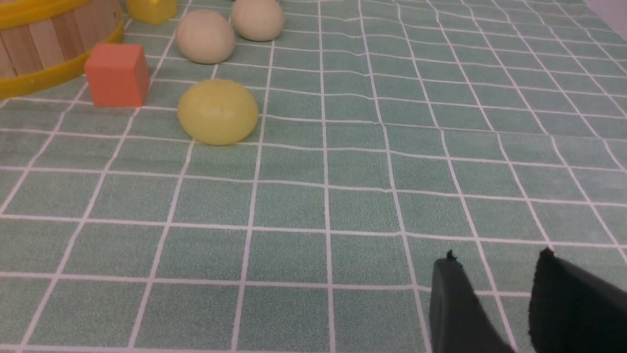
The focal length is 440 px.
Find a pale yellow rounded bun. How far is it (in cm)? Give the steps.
Pixel: (205, 35)
Edge pixels: (175, 37), (234, 37)
Size in pixels = 234 - 175 = 59 px
Actual size ≈ 5.2 cm
Depth = focal length × actual size / size in pixels = 440 × 5.2 / 59 = 38.8 cm
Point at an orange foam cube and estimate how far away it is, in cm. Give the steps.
Pixel: (116, 66)
Edge pixels: (85, 74), (148, 75)
Size in pixels = √((148 - 85)² + (75 - 74)²) = 63 px
Actual size ≈ 4.7 cm
Depth = focal length × actual size / size in pixels = 440 × 4.7 / 63 = 32.8 cm
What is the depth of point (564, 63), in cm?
46.5
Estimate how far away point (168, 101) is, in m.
0.359
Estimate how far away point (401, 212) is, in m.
0.291
